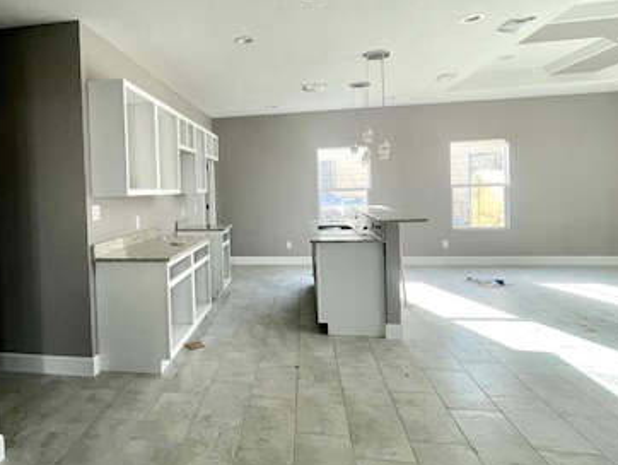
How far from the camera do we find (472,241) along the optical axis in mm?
7592

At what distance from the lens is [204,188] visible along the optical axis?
5.41 metres

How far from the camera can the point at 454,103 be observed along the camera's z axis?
7363 mm

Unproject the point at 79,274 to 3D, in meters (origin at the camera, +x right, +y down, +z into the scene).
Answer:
(-1.73, 0.31, 2.70)

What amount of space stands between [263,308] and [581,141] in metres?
5.94

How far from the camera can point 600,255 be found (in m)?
7.69

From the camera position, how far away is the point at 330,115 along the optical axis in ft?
23.7

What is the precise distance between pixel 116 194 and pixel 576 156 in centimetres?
732

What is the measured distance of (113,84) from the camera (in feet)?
8.79

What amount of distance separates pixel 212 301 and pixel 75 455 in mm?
2944

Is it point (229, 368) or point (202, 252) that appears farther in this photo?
point (202, 252)

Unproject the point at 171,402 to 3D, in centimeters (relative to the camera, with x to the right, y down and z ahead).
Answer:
(-93, 110, 255)

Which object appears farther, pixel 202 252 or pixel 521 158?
pixel 521 158

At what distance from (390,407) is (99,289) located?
7.08 feet

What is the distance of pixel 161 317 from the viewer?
291 cm

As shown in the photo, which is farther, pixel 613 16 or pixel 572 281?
pixel 572 281

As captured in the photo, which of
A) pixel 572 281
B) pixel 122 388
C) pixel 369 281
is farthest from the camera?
pixel 572 281

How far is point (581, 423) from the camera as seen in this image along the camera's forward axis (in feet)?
9.03

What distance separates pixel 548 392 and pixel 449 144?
200 inches

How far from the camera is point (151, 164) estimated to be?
313 cm

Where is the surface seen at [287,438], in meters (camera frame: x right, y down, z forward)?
(-0.16, 1.11, 2.31)

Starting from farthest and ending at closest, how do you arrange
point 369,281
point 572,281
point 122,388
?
point 572,281
point 369,281
point 122,388

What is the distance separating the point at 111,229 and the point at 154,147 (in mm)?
791
